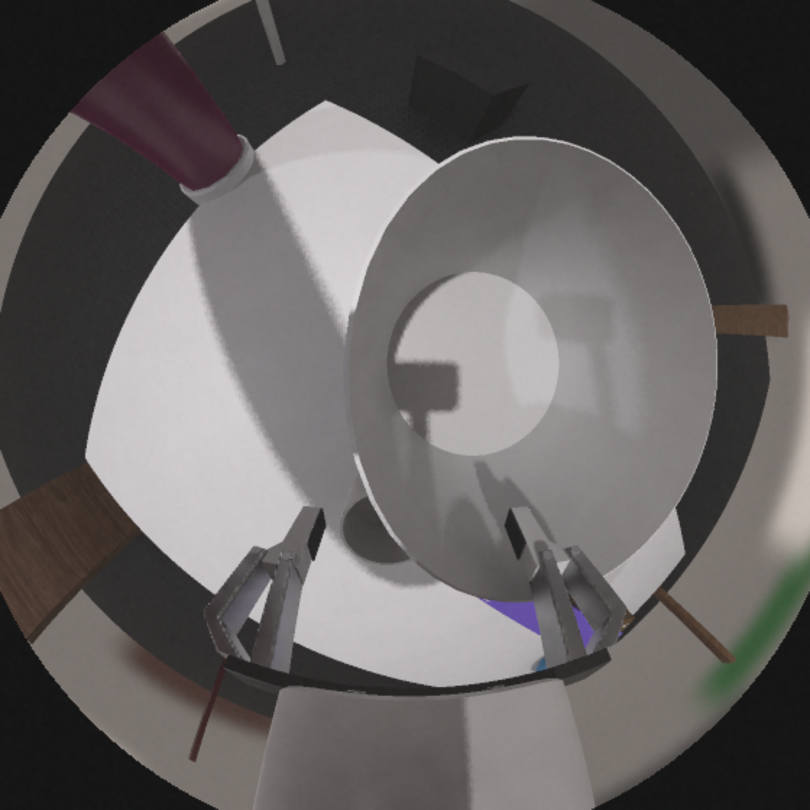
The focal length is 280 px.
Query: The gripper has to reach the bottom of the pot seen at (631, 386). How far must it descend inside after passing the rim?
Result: 16.6 centimeters
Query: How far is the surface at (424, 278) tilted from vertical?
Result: 10 deg
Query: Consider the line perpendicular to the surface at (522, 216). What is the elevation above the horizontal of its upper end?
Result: 4 deg
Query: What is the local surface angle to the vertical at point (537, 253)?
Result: 7 deg
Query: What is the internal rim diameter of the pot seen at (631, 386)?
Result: 20.3 centimeters
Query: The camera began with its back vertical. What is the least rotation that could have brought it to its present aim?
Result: 78 deg
